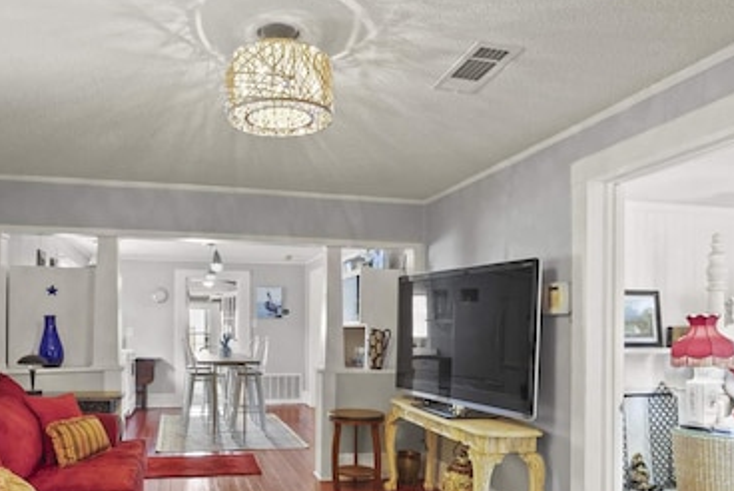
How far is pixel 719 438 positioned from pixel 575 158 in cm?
222

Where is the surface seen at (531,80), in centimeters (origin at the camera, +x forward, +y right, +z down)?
(287, 71, -71)

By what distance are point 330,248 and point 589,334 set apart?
2.53m

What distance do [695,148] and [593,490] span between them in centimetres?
174

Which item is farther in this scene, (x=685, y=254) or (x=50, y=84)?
(x=685, y=254)

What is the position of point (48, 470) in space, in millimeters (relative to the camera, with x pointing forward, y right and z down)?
(3057, -1706, 1198)

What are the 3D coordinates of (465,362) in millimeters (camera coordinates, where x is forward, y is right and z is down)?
(3935, 616, 751)

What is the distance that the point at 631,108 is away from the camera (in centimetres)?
312

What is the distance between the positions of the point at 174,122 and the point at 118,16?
44.7 inches

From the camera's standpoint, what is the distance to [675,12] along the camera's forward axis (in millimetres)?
2302

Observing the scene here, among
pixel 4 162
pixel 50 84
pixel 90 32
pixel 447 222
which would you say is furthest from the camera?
pixel 447 222

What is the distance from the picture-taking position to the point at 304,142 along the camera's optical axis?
3.74 meters

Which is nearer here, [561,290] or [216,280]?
[561,290]

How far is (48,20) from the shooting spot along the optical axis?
7.17 ft

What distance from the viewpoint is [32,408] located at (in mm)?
3277

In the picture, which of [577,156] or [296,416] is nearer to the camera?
[577,156]

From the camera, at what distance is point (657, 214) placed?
533 centimetres

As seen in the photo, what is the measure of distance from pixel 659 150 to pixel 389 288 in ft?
9.24

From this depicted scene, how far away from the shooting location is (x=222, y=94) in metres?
2.91

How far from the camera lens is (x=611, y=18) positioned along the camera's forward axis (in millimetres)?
2320

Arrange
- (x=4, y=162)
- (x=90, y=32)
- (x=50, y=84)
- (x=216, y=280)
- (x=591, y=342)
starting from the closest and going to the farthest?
1. (x=90, y=32)
2. (x=50, y=84)
3. (x=591, y=342)
4. (x=4, y=162)
5. (x=216, y=280)

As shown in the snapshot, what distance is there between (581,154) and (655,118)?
51 centimetres

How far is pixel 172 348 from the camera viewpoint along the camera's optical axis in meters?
9.08
